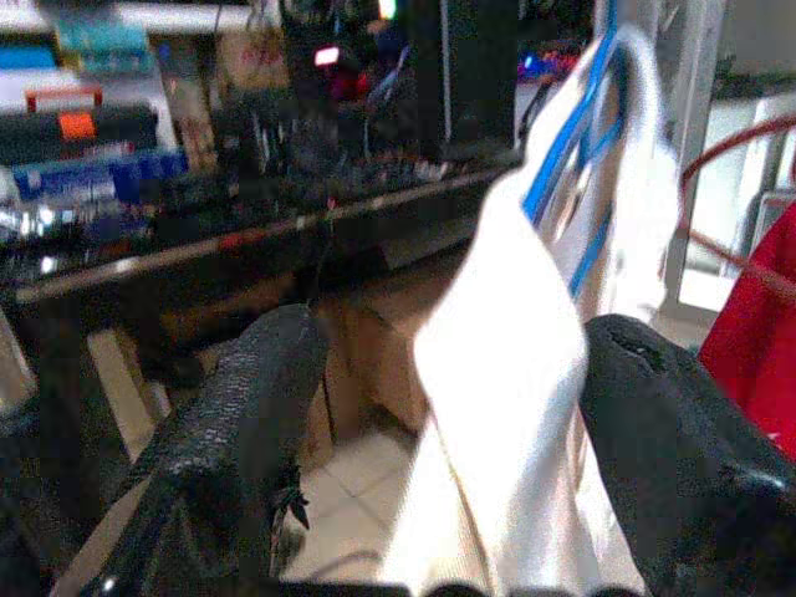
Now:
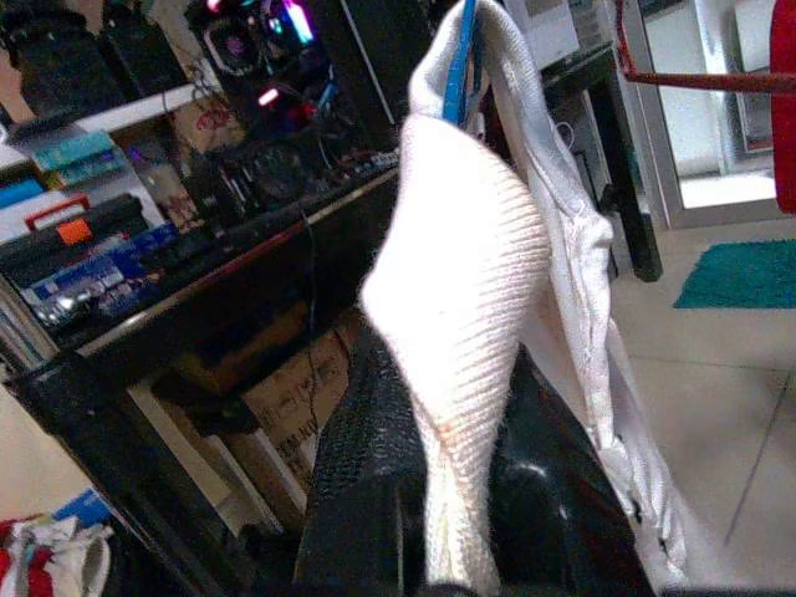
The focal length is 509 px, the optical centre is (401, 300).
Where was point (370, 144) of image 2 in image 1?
[418, 150]
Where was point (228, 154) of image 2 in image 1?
[266, 103]
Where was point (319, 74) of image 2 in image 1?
[388, 55]
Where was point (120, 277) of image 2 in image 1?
[112, 192]
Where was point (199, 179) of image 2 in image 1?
[228, 117]
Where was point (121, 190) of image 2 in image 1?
[140, 96]
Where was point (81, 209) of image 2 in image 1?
[91, 103]
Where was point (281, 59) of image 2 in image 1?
[354, 22]
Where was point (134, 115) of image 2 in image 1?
[180, 22]
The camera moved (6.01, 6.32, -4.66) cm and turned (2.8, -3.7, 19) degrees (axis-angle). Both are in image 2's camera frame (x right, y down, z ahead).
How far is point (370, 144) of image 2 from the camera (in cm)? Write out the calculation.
In image 1: (418, 150)
Lens distortion: small
Corrected for the turn = (418, 150) rotated by (-2.8, 3.7, -19) degrees = (405, 173)
Parallax in x = 405 - 370 = 35 px
Pixels from centre = 405 - 401 = 4 px
Depth = (focal length * move right - pixels from centre * move ahead) / parallax = (509 * 6.01 - 4 * (-4.66)) / 35 = (3059.09 - (-18.64)) / 35 = 3077.73 / 35 = 87.9 cm
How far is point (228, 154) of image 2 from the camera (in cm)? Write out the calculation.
In image 1: (266, 103)
Lens distortion: small
Corrected for the turn = (266, 103) rotated by (-2.8, 3.7, -19) degrees = (251, 181)
Parallax in y = 181 - 154 = 27 px
Pixels from centre = 181 - 300 = -119 px
Depth = (focal length * move down - pixels from centre * move ahead) / parallax = (509 * 6.32 - (-119) * (-4.66)) / 27 = (3216.88 - 554.54) / 27 = 2662.34 / 27 = 98.6 cm
